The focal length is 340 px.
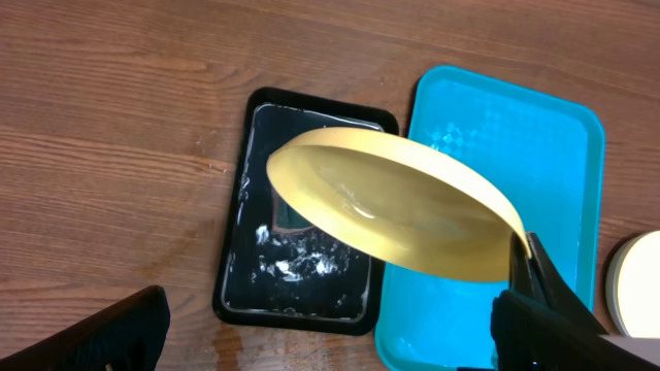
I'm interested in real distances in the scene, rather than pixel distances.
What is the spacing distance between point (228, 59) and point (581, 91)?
53.3 centimetres

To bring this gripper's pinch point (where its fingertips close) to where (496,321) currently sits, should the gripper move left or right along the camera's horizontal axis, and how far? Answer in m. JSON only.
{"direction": "right", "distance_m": 0.048}

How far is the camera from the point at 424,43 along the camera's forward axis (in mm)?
484

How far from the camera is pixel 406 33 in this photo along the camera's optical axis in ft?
1.58

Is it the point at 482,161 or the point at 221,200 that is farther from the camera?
the point at 482,161

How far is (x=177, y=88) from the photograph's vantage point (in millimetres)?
414

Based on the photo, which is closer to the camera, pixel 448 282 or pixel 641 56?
pixel 448 282

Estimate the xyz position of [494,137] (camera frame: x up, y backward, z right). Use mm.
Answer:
(71, -481, 234)

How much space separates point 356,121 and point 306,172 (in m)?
0.21

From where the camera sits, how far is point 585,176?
0.50 metres

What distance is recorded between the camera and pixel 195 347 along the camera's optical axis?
0.38 metres

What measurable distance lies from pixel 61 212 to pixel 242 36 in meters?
0.30

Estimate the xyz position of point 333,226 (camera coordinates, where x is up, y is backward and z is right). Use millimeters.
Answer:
(-35, -299, 2)

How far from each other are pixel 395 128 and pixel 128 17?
363mm

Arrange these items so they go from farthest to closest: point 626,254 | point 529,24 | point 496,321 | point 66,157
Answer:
1. point 529,24
2. point 626,254
3. point 66,157
4. point 496,321

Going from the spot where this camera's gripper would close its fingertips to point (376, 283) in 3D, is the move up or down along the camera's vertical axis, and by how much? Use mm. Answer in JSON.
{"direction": "down", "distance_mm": 88}

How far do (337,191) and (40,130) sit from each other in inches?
14.40

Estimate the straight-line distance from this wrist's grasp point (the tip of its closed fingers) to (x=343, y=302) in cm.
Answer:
33.5

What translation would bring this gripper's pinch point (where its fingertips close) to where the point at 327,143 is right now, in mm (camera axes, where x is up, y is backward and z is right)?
(58, -91, -1)

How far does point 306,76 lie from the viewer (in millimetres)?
446

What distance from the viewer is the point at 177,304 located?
38.2cm

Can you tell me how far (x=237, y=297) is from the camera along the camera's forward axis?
390mm

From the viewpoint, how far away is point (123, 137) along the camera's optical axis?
395mm

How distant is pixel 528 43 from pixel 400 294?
430 millimetres

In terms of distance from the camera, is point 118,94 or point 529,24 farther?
point 529,24

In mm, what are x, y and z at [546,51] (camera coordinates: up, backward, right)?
(213, -520, 336)

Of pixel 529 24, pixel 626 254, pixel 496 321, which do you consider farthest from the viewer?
pixel 529 24
